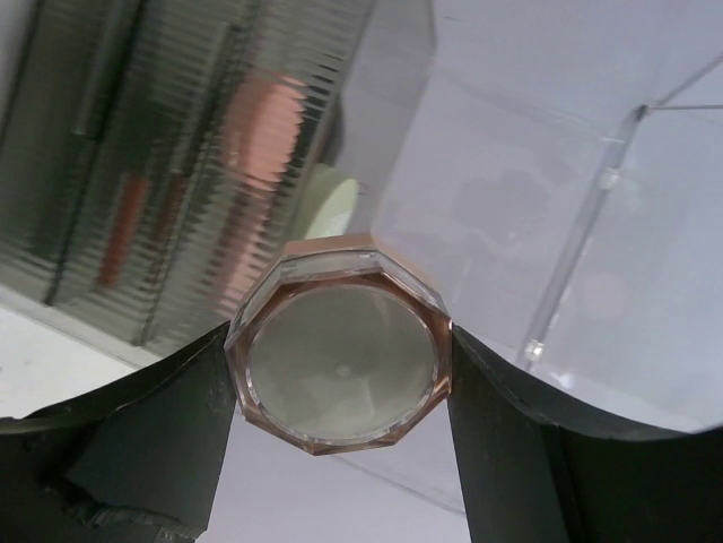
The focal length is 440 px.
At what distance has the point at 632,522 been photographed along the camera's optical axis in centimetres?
4.8

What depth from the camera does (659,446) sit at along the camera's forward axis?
4.3 centimetres

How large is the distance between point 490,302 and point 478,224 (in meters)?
0.066

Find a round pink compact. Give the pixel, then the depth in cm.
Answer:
(266,119), 19.8 cm

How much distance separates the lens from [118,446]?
0.067m

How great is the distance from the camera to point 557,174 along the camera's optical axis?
380 mm

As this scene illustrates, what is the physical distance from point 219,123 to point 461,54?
0.866ft

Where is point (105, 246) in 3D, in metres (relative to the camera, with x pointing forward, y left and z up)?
(0.190, 0.111, 0.014)

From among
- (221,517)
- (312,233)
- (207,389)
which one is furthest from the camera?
(221,517)

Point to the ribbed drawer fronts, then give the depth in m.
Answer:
(137, 170), 0.186 m

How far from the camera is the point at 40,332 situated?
0.295m

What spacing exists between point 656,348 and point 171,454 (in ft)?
1.497

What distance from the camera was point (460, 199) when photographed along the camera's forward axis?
368 mm

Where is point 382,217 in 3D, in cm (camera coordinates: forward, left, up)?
(36.8, -1.7, 5.0)

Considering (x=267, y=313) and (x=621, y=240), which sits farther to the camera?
(x=621, y=240)

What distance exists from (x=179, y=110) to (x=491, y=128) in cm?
27.1

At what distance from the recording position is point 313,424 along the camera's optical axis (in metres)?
0.128

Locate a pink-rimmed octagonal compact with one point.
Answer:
(339, 360)

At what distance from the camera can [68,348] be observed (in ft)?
1.077

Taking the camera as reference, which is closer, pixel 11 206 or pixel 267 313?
pixel 267 313
